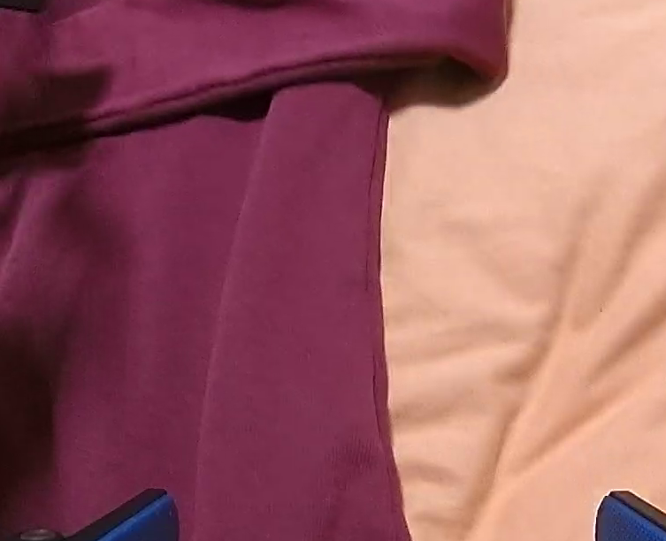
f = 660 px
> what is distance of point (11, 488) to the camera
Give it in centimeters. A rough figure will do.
20
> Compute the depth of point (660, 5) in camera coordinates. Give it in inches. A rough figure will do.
12
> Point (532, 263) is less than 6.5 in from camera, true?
nope
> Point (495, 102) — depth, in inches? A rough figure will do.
11
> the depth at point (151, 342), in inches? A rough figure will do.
8
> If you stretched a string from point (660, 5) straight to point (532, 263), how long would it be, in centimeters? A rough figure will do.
19
